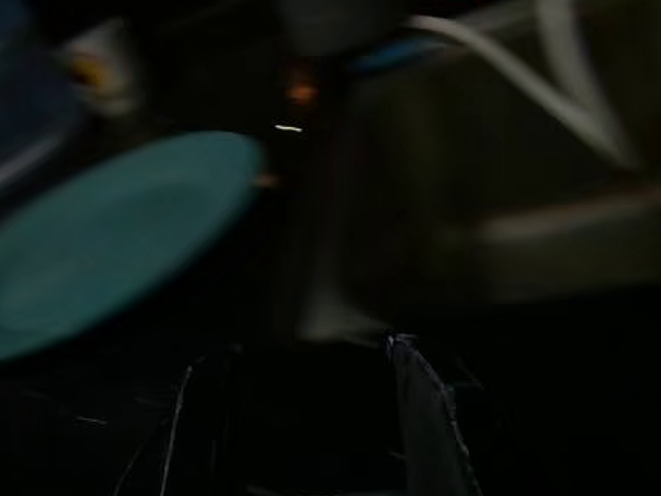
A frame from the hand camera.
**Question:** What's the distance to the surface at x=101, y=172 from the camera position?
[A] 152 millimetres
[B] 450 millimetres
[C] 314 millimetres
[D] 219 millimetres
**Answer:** B

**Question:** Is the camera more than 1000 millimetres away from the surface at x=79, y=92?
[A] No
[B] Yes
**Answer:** A

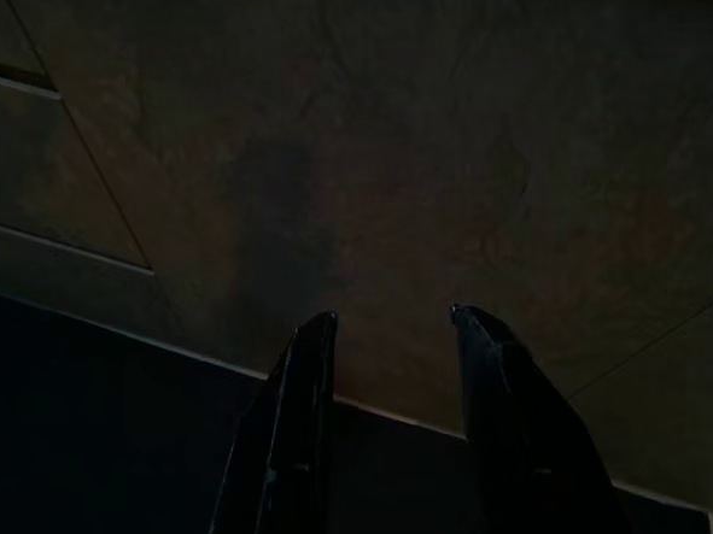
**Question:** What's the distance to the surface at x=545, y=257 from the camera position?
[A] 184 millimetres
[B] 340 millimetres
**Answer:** B

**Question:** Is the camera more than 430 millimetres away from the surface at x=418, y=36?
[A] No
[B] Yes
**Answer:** A

